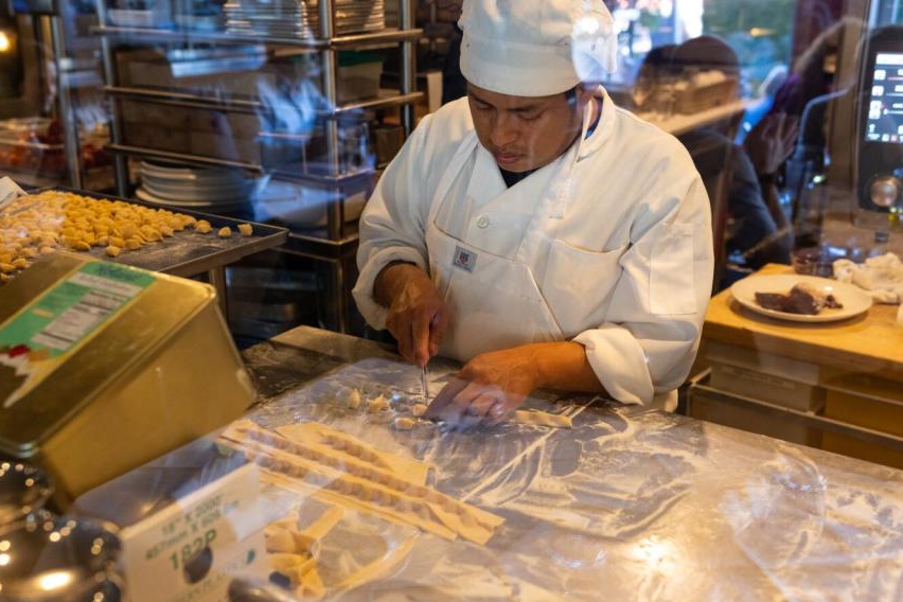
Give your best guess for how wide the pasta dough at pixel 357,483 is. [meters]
0.06 m
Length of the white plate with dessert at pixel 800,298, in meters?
0.26 m
